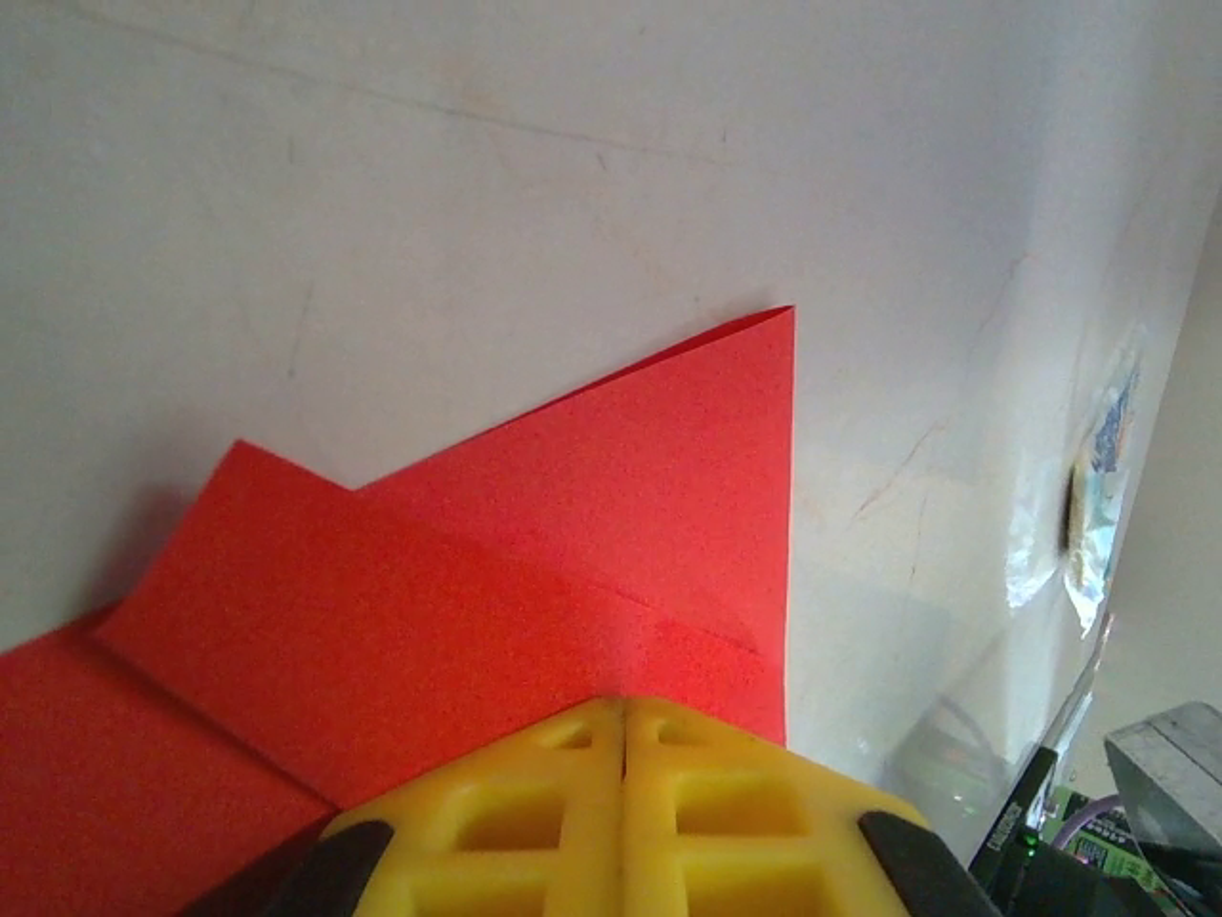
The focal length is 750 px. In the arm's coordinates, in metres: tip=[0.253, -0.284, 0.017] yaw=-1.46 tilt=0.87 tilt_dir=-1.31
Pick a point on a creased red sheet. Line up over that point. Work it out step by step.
Creased red sheet: at (573, 535)
Spot straight below the gripper: (605, 726)
Gap right in the picture ≈ -0.006 m
Gap up in the picture ≈ 0.029 m
Picture right, in the arm's axes = (cos(yaw), sin(yaw)) = (cos(-1.46), sin(-1.46)) = (0.111, -0.994)
Picture up, in the arm's axes = (-sin(yaw), cos(yaw)) = (0.994, 0.111)
Move = gap right · picture right + gap up · picture up = -0.006 · (0.111, -0.994) + 0.029 · (0.994, 0.111) = (0.028, 0.009) m
Target = tip + move = (0.253, -0.284) + (0.028, 0.009) = (0.281, -0.275) m
Distance to move = √(0.028² + 0.009²) = 0.029 m
Lined up before the move (within 0.02 m)? 0.029 ≥ 0.02, so no
